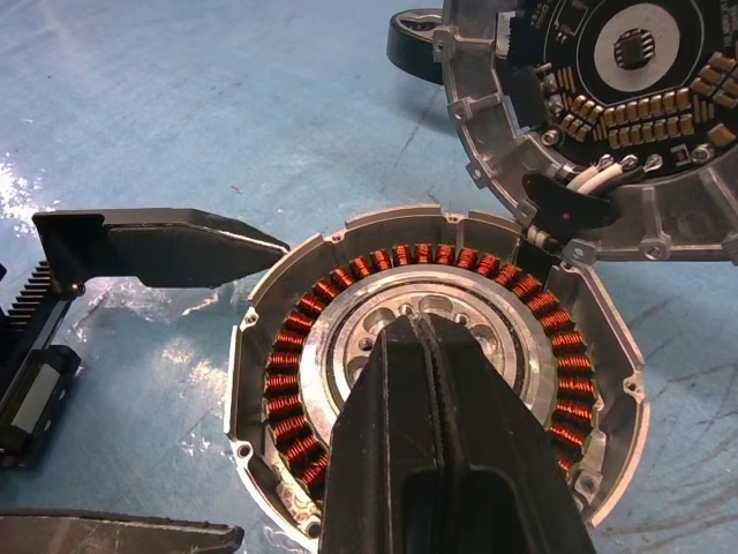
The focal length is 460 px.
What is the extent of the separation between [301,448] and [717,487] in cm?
10.6

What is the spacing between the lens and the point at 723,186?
0.087 m

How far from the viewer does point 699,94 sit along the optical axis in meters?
0.087

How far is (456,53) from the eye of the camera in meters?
0.117

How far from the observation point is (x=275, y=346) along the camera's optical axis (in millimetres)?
122

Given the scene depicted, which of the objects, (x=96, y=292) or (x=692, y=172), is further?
(x=96, y=292)

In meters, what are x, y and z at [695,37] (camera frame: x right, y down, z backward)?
(0.062, -0.045, -0.084)

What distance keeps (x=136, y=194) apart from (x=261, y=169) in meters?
0.064

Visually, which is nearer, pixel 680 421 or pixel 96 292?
pixel 680 421

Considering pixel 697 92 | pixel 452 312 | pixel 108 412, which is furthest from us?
pixel 108 412

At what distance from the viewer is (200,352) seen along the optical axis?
0.163m

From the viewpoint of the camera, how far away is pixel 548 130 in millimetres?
113

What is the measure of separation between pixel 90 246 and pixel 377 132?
140mm

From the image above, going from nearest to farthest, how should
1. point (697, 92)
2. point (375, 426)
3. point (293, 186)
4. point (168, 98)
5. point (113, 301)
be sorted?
point (375, 426) < point (697, 92) < point (113, 301) < point (293, 186) < point (168, 98)

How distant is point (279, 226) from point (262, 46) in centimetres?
17.6

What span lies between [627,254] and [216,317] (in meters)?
0.136

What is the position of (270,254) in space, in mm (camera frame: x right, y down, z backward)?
(-30, -8, -147)

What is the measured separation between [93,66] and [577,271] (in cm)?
36.2

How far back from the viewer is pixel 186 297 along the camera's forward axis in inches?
7.07

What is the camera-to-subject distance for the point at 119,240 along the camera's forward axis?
0.142 meters

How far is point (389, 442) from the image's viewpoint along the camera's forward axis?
0.061 metres

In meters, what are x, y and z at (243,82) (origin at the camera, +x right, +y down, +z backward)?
(-0.073, -0.121, -0.279)

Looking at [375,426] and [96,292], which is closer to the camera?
[375,426]
